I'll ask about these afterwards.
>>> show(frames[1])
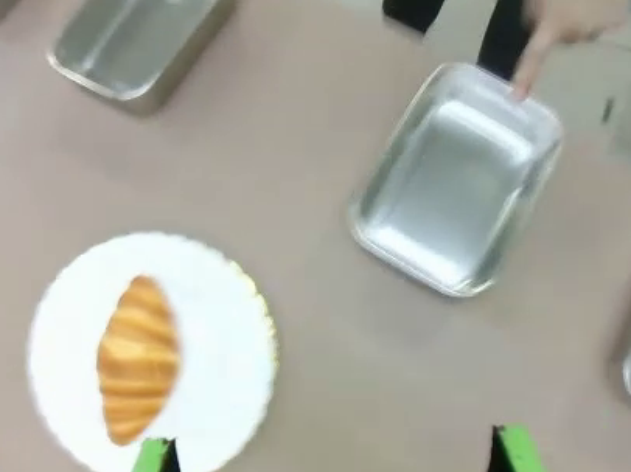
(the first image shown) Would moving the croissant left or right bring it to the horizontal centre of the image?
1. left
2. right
2.
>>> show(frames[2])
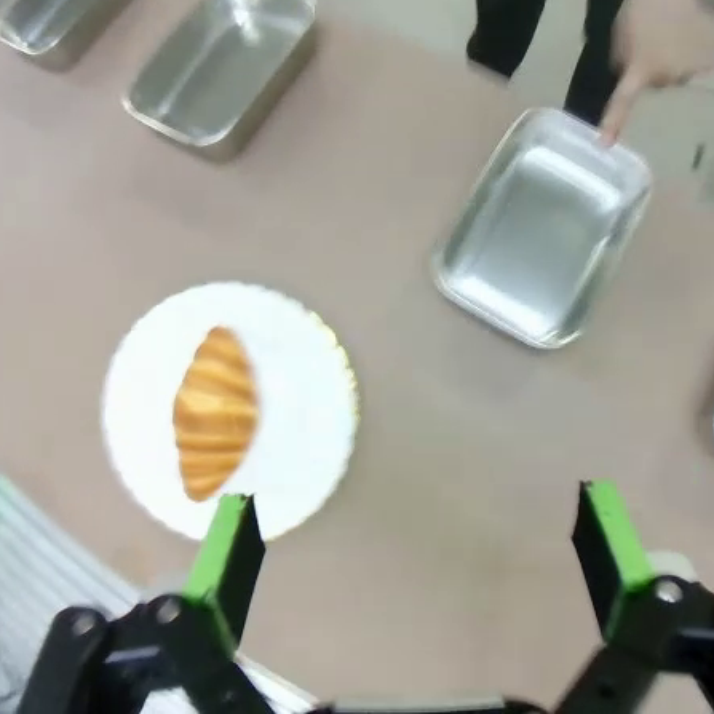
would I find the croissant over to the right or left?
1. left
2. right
1.
